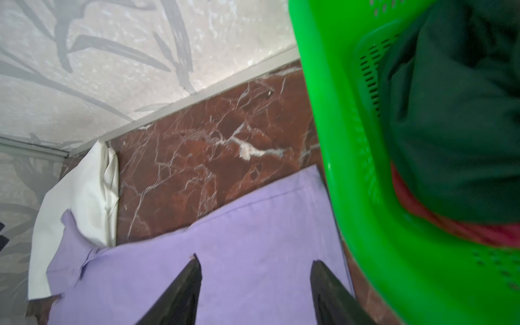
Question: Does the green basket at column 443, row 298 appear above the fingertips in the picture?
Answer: nope

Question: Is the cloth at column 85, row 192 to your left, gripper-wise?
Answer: yep

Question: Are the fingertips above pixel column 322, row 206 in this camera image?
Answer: nope

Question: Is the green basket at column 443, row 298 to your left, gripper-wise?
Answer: nope

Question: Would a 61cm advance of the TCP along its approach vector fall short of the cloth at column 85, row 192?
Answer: nope

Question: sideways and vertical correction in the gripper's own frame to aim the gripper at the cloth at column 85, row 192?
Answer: 33.6cm to the left, then 12.8cm down

